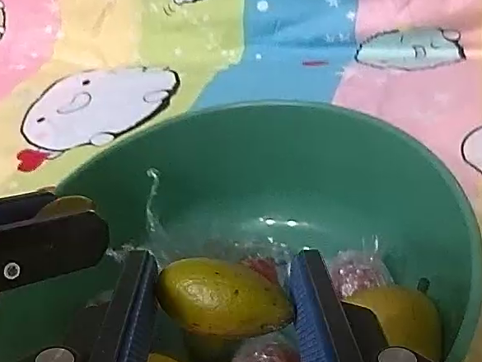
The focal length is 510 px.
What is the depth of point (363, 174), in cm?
24.8
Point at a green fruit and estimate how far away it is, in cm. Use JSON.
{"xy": [215, 298], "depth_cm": 10.8}
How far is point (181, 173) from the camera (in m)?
0.29
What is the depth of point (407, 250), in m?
0.23
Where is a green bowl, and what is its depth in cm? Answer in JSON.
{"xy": [297, 175], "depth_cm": 27.6}
